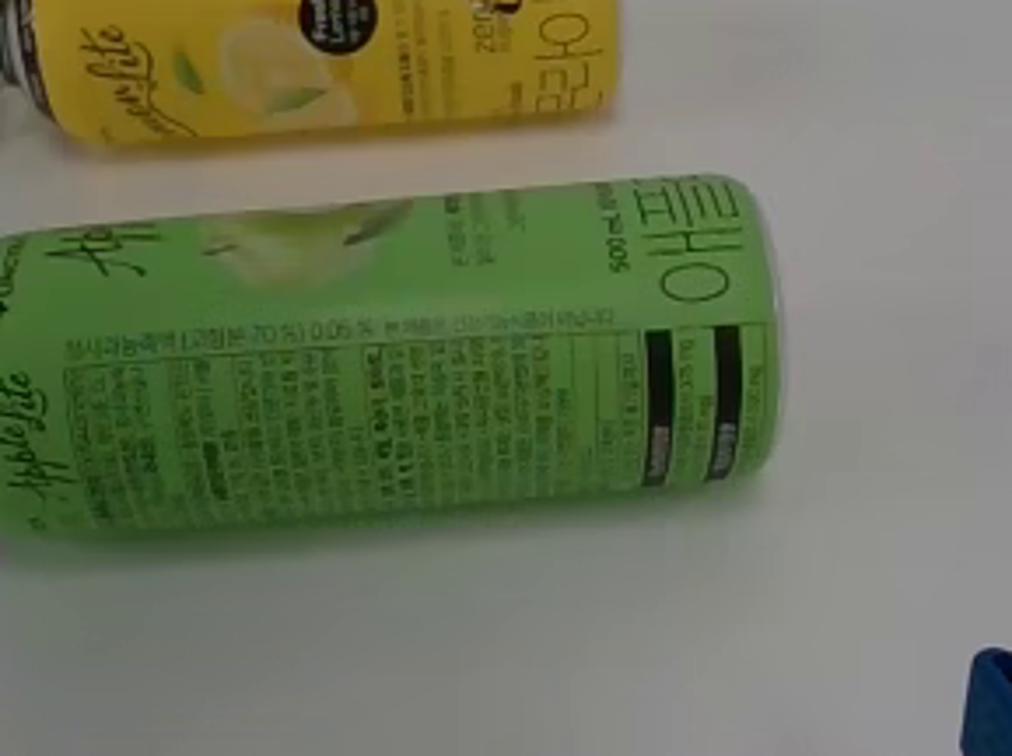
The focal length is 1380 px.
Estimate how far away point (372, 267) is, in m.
0.26
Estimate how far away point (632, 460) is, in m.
0.27
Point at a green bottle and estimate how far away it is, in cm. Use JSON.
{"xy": [414, 355], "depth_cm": 25.4}
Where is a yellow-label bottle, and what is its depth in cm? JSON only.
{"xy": [484, 5], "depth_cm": 37.1}
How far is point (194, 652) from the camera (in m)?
0.27
